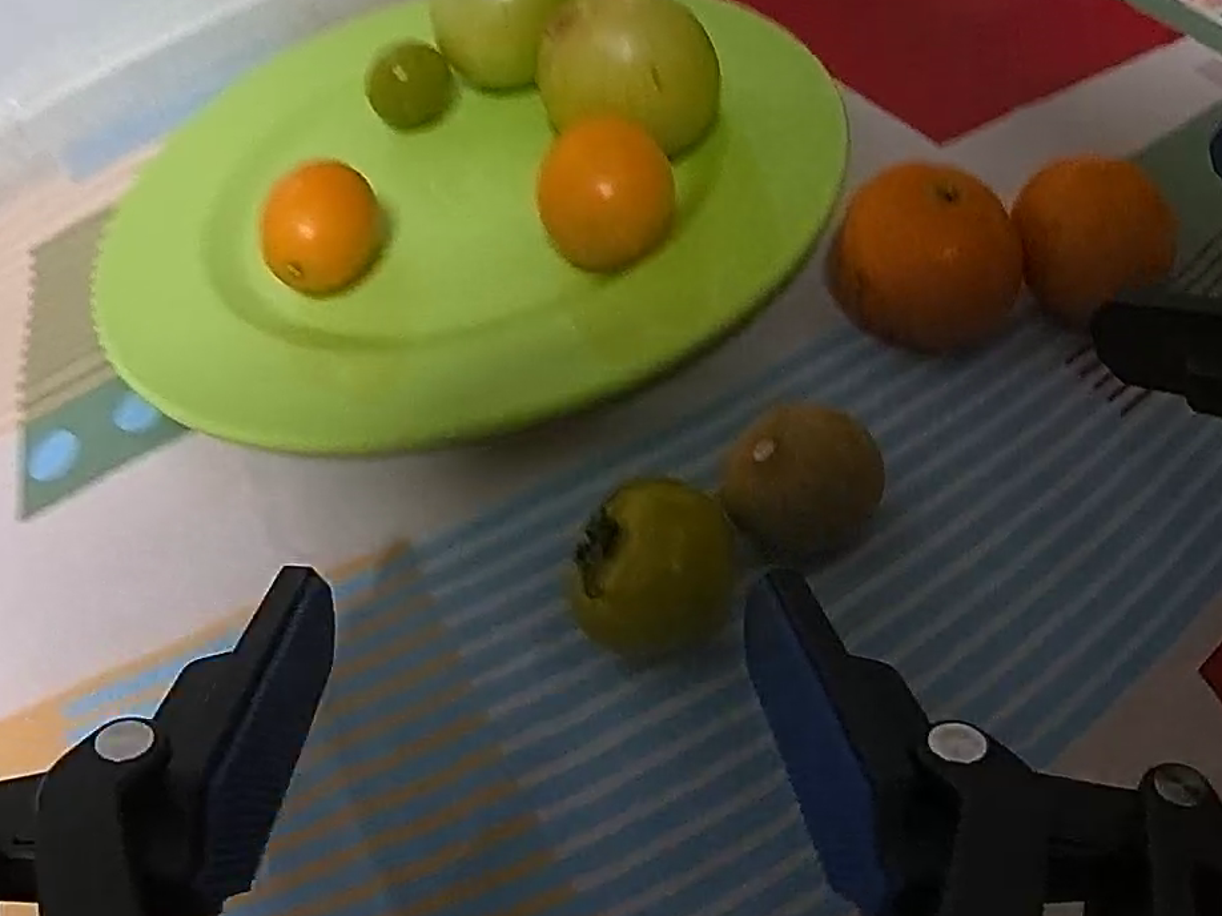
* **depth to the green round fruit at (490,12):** 0.24 metres
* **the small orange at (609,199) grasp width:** 0.03 metres
